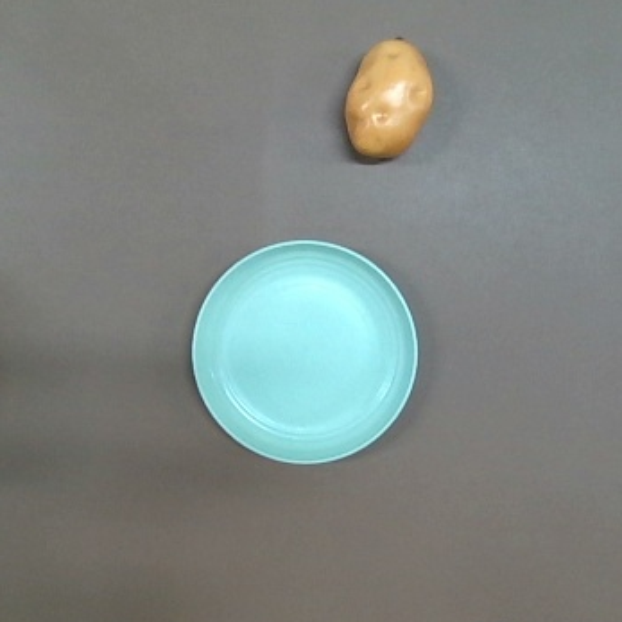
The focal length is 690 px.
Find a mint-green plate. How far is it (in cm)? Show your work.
Position in the image: (305, 352)
Edges: (225, 272), (383, 431)
Span in pixels = √((383 − 225)² + (431 − 272)²) = 224 px
True span ≈ 19.7 cm
Depth = focal length × true span / span in pixels = 690 × 19.7 / 224 = 60.7 cm
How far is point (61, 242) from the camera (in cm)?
62.0
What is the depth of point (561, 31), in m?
0.577
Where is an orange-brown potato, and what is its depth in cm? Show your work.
Position in the image: (389, 95)
Edges: (364, 155), (413, 48)
Span in pixels = √((413 − 364)² + (155 − 48)²) = 118 px
True span ≈ 8.9 cm
Depth = focal length × true span / span in pixels = 690 × 8.9 / 118 = 52.0 cm
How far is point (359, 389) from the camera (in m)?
0.626
